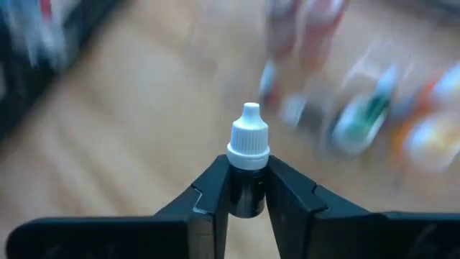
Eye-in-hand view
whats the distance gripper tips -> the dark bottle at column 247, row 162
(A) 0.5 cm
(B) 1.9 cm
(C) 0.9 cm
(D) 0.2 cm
B
